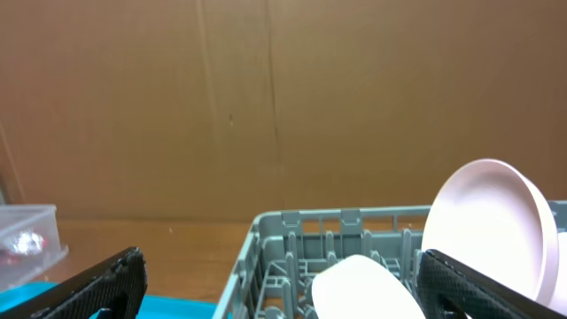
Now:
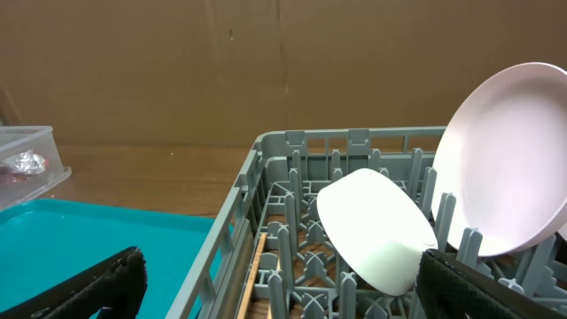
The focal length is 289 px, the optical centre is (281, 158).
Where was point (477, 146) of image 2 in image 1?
[458, 229]
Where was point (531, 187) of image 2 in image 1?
[509, 273]
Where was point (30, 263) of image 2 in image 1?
out of view
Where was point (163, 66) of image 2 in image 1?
[167, 146]
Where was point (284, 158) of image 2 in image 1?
[281, 237]
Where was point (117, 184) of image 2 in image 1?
hidden
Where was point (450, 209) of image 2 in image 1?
hidden
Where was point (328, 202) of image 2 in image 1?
[322, 290]
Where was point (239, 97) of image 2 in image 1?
[237, 174]
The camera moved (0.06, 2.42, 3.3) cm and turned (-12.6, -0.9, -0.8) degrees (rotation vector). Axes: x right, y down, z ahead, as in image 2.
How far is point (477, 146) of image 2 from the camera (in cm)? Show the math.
Match in image 1: (458, 229)
Lens distortion: small
Corrected for the turn = (458, 229) rotated by (12.6, 0.9, 0.8) degrees = (458, 167)
Parallax in y = 167 - 146 = 21 px
Pixels from centre = 167 - 158 = 9 px
Depth = (focal length * move down - pixels from centre * move ahead) / parallax = (289 * 2.42 - 9 * 3.3) / 21 = (699.38 - 29.7) / 21 = 669.68 / 21 = 31.9 cm
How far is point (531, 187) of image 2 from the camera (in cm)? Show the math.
Match in image 1: (509, 273)
Lens distortion: small
Corrected for the turn = (509, 273) rotated by (12.6, 0.9, 0.8) degrees = (501, 208)
Parallax in x = 501 - 531 = -30 px
Pixels from centre = 501 - 281 = 220 px
Depth = (focal length * move right - pixels from centre * move ahead) / parallax = (289 * 0.06 - 220 * 3.3) / (-30) = (17.34 - 726) / (-30) = -708.66 / (-30) = 23.6 cm
